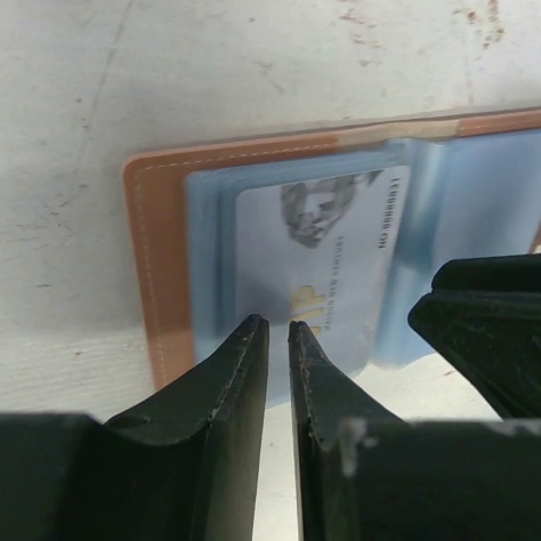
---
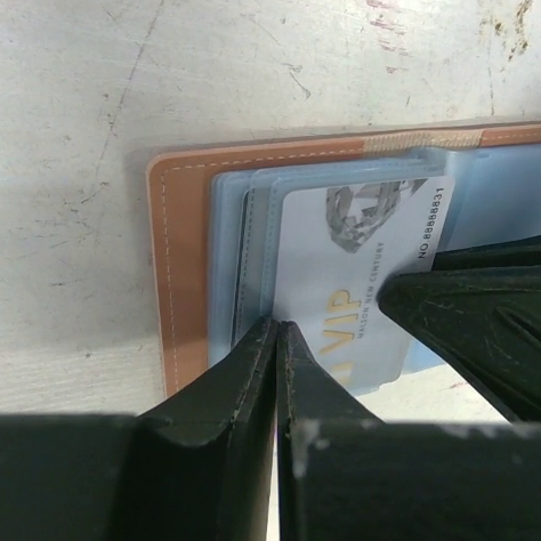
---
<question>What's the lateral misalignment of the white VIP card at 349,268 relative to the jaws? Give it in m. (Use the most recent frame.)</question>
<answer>Right: 0.022 m.</answer>
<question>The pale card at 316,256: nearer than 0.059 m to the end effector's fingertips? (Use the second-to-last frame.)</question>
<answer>Yes.</answer>
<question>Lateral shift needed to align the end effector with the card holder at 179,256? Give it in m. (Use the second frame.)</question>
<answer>Left: 0.025 m.</answer>
